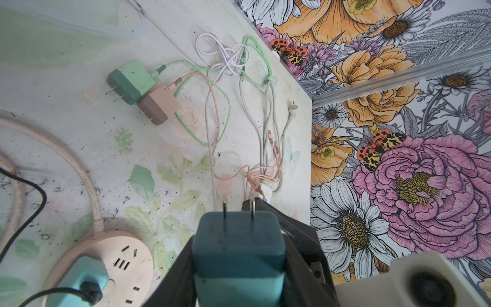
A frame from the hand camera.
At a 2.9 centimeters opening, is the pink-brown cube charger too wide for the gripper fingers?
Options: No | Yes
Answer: Yes
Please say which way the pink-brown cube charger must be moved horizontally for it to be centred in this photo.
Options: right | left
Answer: right
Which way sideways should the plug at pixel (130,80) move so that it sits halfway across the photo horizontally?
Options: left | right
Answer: right
